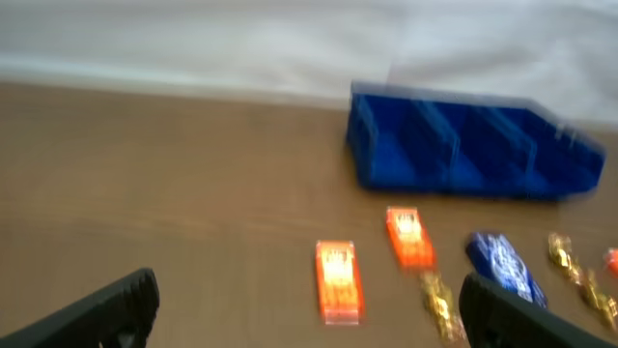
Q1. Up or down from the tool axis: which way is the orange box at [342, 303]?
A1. down

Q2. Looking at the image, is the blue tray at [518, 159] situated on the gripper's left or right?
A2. right

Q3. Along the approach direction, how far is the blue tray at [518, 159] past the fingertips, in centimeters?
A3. around 29.8 centimeters

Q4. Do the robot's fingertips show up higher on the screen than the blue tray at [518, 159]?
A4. no

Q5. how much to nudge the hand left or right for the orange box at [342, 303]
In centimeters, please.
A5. right by 2.6 centimeters

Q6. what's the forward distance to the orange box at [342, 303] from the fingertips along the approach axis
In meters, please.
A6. around 0.116 meters

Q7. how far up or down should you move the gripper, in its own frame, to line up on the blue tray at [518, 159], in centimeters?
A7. down by 8.0 centimeters

